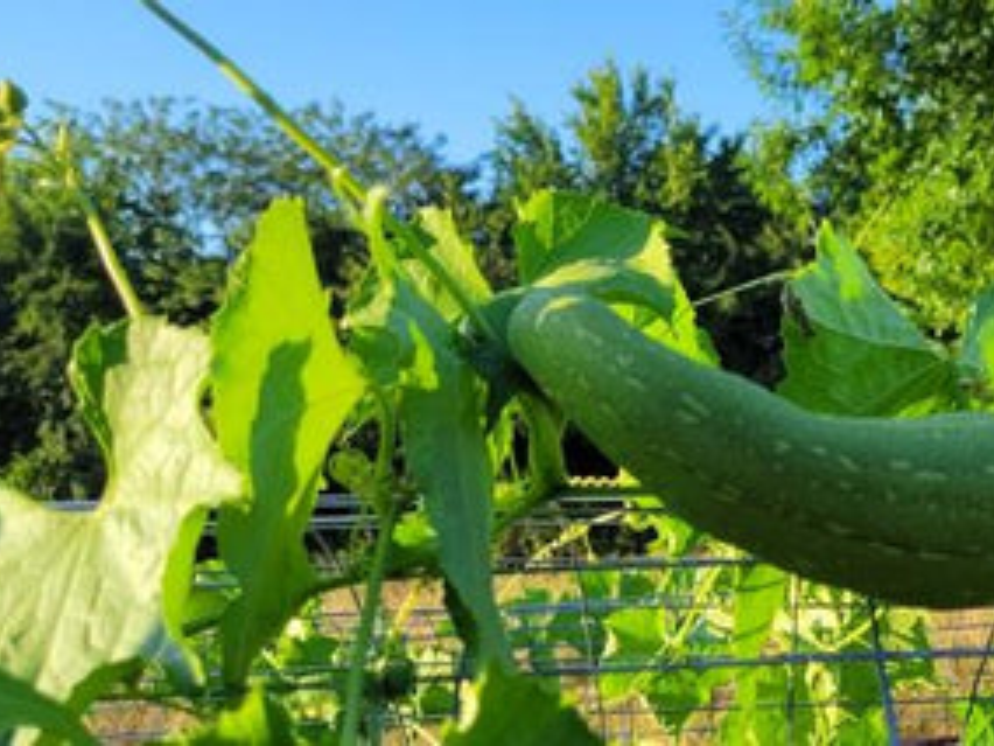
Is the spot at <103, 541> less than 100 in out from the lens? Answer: yep
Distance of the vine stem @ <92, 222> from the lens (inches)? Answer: 46.5 in
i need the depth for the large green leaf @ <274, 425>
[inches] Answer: 42.4 in
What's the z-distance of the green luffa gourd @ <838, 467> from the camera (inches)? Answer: 44.0 in
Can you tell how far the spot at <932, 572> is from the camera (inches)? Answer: 45.2 in
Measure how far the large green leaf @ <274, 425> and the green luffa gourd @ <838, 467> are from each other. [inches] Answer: 9.8 in
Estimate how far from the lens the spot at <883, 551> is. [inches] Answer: 44.8 in
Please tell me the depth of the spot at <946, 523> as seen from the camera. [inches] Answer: 44.4 in
